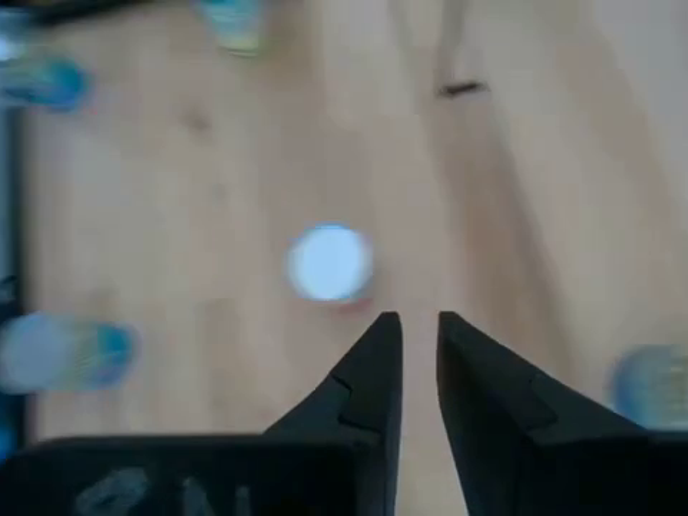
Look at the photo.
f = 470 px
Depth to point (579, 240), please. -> 12.7 inches from the camera.
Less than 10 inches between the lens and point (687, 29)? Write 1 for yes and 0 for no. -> 0
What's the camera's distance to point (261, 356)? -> That's 19.3 inches.
